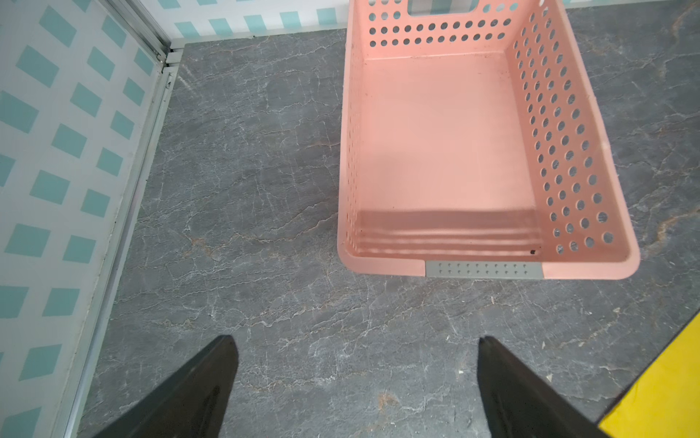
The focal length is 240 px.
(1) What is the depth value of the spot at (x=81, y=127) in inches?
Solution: About 12.8 in.
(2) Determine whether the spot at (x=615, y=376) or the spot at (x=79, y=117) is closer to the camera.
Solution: The spot at (x=615, y=376).
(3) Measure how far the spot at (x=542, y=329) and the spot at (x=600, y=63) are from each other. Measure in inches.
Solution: About 12.8 in.
